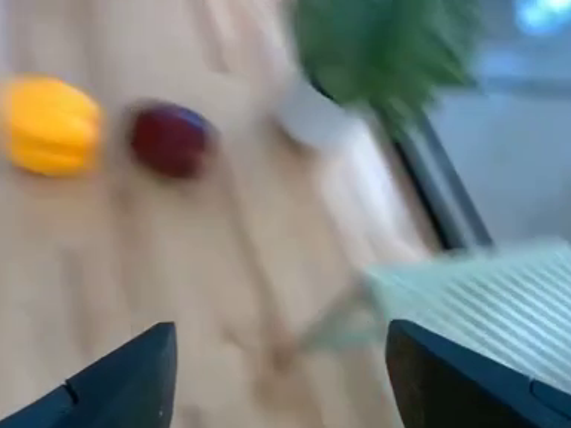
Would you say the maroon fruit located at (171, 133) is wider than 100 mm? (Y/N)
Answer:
N.
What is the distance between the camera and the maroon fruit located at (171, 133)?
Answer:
Roughly 437 mm.
